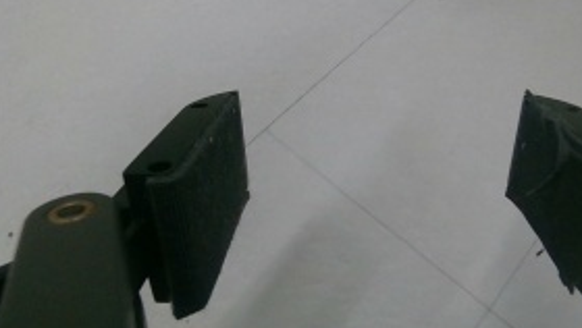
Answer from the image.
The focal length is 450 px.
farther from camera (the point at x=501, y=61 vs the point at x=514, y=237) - The point at x=501, y=61.
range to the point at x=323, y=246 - 138 millimetres.
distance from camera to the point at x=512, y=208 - 136 millimetres.
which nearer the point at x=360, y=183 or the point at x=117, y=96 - The point at x=360, y=183.
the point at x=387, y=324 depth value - 125 millimetres.
